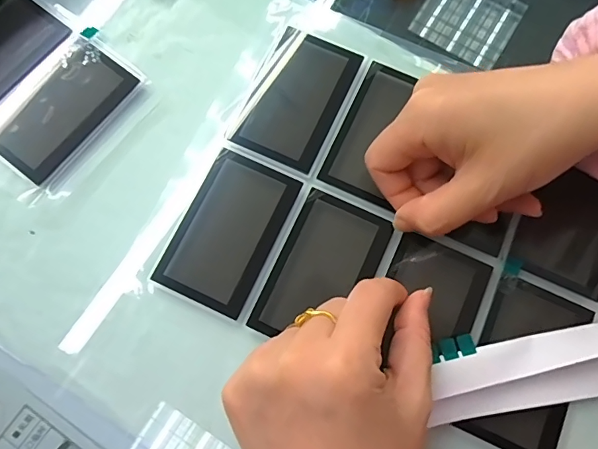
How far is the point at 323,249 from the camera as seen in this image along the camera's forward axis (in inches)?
9.87

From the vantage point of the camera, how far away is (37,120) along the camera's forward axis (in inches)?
10.50

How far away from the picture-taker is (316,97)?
0.892 ft

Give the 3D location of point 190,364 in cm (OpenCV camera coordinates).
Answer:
(-5.7, 7.4, 23.4)

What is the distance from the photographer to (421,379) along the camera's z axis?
0.197m

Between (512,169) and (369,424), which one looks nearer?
(369,424)

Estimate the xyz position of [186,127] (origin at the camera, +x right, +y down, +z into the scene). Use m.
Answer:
(-0.068, -0.059, 0.271)

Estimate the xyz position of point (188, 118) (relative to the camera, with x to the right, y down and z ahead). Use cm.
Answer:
(-6.7, -6.5, 27.1)

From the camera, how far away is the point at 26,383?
0.234m

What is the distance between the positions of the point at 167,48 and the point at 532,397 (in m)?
0.290

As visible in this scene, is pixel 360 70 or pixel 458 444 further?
pixel 360 70

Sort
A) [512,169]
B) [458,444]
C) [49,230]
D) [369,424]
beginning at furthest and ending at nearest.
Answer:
[49,230] → [458,444] → [512,169] → [369,424]

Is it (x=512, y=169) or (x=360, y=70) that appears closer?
(x=512, y=169)

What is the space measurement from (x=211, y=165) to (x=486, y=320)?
0.175 meters

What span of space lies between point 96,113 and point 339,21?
0.529 feet

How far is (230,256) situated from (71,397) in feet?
0.358

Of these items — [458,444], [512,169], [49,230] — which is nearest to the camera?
[512,169]

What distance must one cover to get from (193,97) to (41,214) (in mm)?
111

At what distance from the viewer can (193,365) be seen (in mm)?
234

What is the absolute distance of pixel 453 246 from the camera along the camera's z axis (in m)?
0.248

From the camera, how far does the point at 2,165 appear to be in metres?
0.259

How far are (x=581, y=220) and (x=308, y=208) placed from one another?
0.594 feet

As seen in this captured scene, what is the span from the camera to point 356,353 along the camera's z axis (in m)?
0.171
